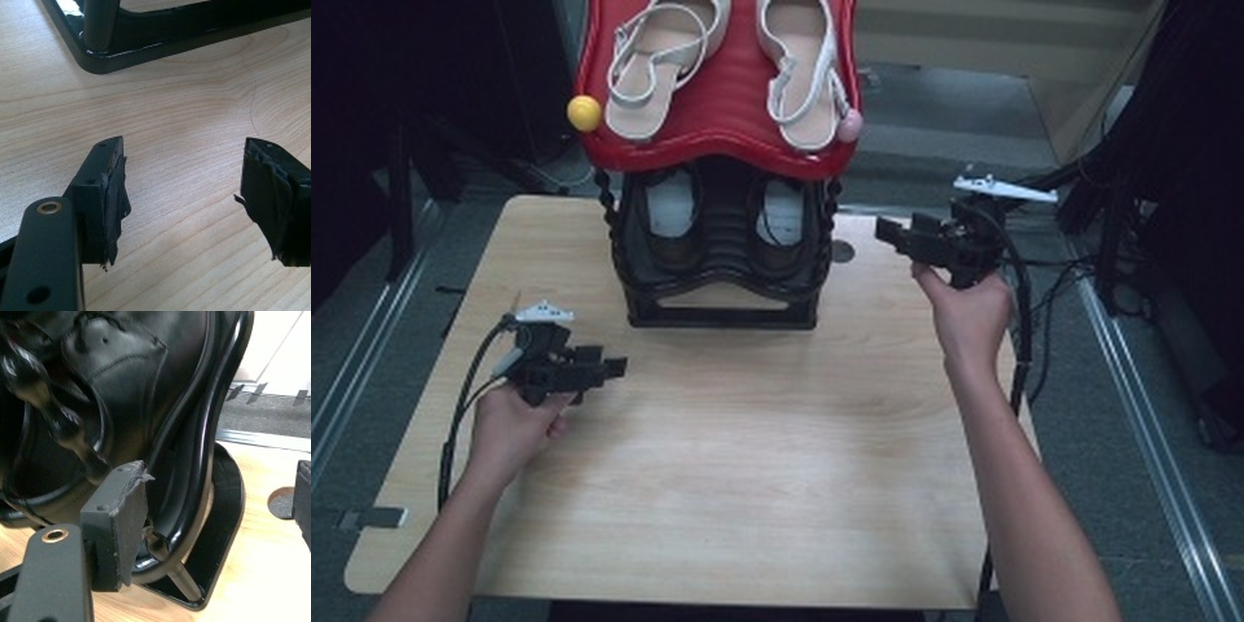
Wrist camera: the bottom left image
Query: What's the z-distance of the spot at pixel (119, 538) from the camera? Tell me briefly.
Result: The camera is 7.4 cm from the spot at pixel (119, 538).
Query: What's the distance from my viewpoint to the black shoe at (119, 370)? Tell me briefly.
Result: About 19.8 cm from the camera.
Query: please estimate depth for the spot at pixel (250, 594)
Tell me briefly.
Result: About 26.9 cm from the camera.
